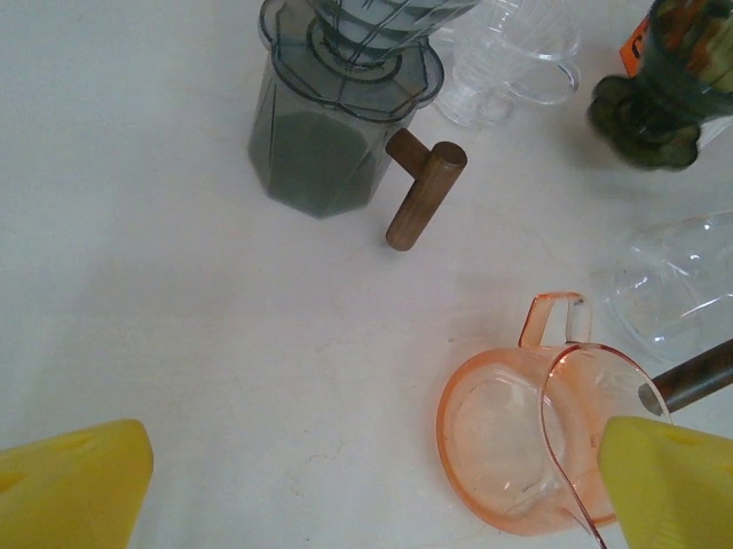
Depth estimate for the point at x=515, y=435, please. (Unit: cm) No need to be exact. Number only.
28
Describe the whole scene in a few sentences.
Several see-through vessels stand on a pale surface, including a peach-coloured jug with a handle and a smoky grey container with a wooden handle. Clear glassware and a dark green footed vessel are on the right side. Two yellow gripper fingers reach in at the lower corners.
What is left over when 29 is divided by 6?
The remainder is 5.
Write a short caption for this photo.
Gripper above assorted translucent vessels
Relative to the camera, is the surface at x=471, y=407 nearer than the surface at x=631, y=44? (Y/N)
Y
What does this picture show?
It shows a robot gripper's yellow fingers over a pale surface holding clear, grey, green and peach-coloured glass-like vessels.
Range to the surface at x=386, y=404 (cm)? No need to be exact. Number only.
26
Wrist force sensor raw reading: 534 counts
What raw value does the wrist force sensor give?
The wrist force sensor reads 534 counts.
